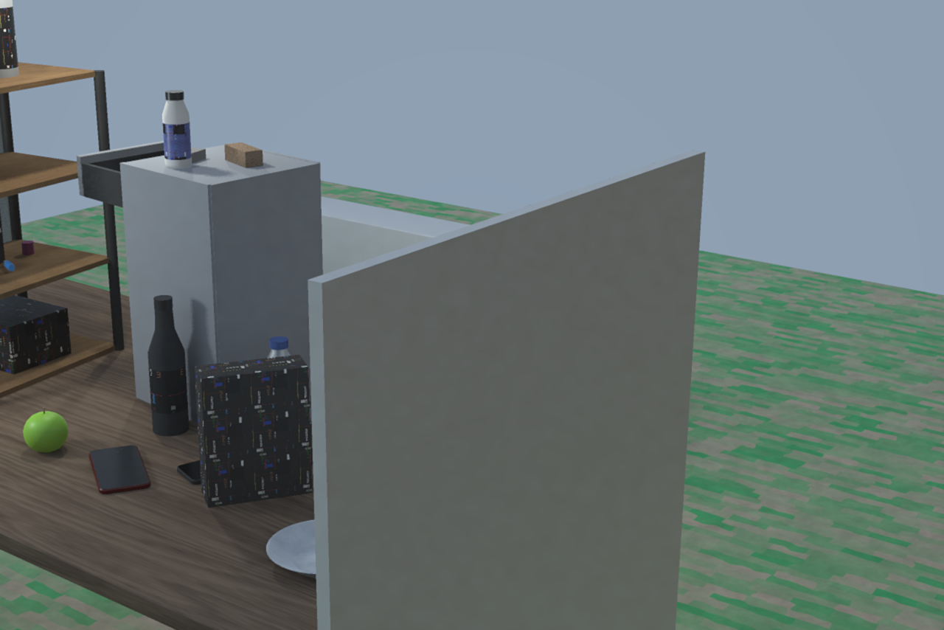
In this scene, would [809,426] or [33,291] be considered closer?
[33,291]

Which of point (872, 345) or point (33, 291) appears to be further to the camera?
point (872, 345)

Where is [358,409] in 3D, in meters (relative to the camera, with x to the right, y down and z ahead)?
(-0.127, 0.105, 1.564)

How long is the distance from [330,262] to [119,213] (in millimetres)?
3851

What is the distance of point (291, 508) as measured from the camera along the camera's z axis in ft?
6.777

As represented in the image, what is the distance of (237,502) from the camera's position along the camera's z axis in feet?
6.818

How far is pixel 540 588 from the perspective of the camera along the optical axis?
78.25 inches

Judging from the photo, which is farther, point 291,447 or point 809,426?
point 809,426

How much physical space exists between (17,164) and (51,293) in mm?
504

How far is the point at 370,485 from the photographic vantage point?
161.1 centimetres

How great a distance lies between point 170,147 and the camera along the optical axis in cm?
229.9

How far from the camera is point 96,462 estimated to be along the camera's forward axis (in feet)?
7.196

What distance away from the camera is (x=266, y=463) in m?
2.076

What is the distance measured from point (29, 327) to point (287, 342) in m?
0.617

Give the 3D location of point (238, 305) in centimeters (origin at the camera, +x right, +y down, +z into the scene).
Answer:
(-38.3, -1.6, 229.6)

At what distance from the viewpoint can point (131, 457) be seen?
7.270 feet

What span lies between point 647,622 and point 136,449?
2.887 feet
